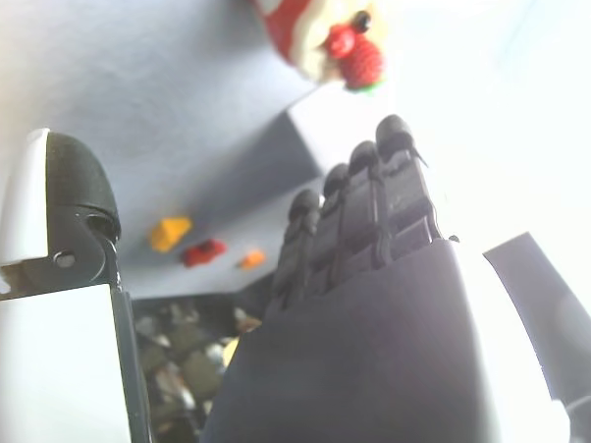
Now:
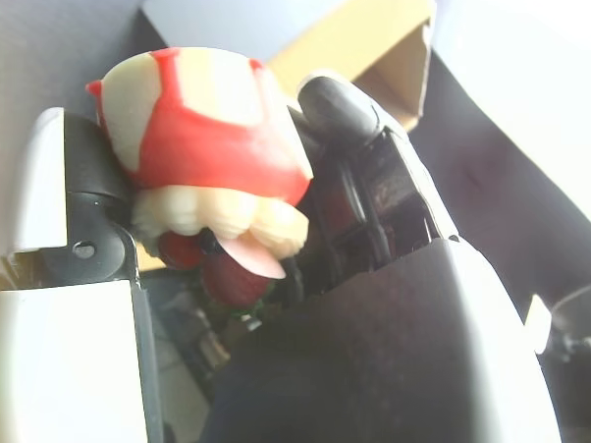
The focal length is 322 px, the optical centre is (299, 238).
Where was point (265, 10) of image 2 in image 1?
[424, 152]
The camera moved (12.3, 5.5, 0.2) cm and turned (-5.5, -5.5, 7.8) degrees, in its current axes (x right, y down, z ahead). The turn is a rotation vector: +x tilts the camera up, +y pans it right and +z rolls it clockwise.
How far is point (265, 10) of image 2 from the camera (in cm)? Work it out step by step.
Same point in image 1: (424, 152)
Lens distortion: small
Without the rotation = (424, 152) rotated by (5.5, 5.5, -7.8) degrees = (450, 94)
Disparity in x = 450 − 265 = 185 px
Pixels from centre = 450 − 299 = 151 px
Depth = (focal length × move right − pixels from centre × move ahead) ÷ disparity = (322 × 12.3 − 151 × 0.2) ÷ 185 = (3960.6 − 30.2) ÷ 185 = 3930.4 ÷ 185 = 21.2 cm
